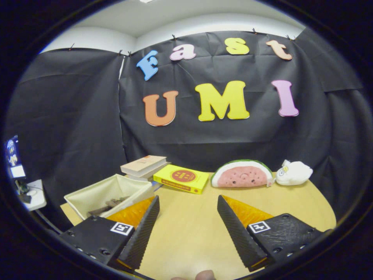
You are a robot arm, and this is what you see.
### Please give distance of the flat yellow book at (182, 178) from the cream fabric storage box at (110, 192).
35.4 cm

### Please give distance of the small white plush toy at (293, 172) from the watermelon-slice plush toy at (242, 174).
26.9 cm

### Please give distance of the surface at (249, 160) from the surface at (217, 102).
51.2 cm

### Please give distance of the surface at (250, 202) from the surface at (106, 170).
118.1 cm

